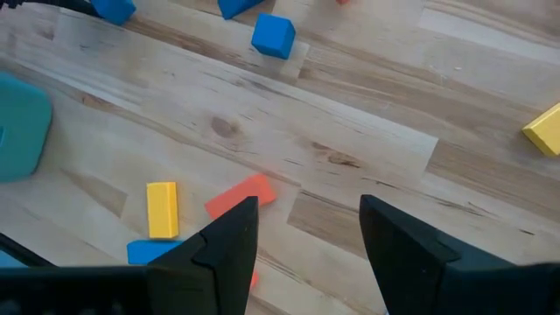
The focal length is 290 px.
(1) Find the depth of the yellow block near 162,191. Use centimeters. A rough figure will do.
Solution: 31 cm
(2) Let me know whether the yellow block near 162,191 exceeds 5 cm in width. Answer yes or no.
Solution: No
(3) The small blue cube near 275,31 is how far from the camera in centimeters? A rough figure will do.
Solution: 26 cm
